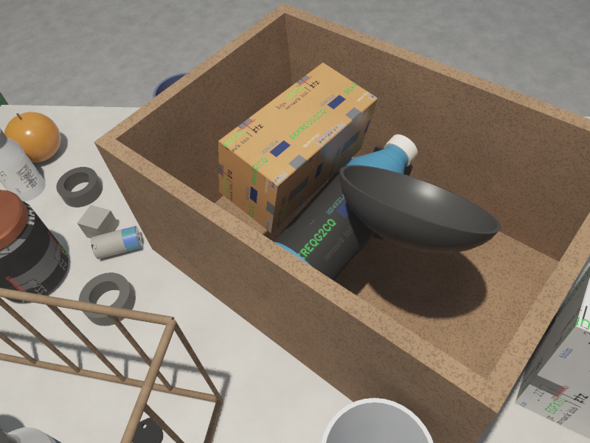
Input: what is the distance from camera to the battery located at (x=116, y=242) minus the distance to pixel (x=95, y=350)
[A] 98 millimeters
[B] 50 millimeters
[C] 70 millimeters
[D] 138 millimeters
Output: [D]
Input: From the bowl located at (x=417, y=204), how far is the battery located at (x=116, y=242)?
[A] 177 millimeters
[B] 615 millimeters
[C] 330 millimeters
Output: [C]
Input: Depth comparison between pixel (x=257, y=15) and pixel (x=479, y=368): which is farther?
[A] pixel (x=257, y=15)
[B] pixel (x=479, y=368)
Output: [A]
Input: Report the depth value at the bowl located at (x=417, y=204).
[A] 450 millimeters
[B] 217 millimeters
Output: [A]
Input: Which of pixel (x=263, y=104) and pixel (x=411, y=88) is the camera farther from?
[A] pixel (x=263, y=104)
[B] pixel (x=411, y=88)
Output: [A]
Input: depth of pixel (x=291, y=232)
[A] 157 millimeters
[B] 728 millimeters
[C] 437 millimeters
[D] 262 millimeters
Output: [C]
Input: what is distance of pixel (x=105, y=74) to the camera
[A] 5823 millimeters
[B] 9217 millimeters
[C] 2325 millimeters
[D] 3679 millimeters
Output: [C]
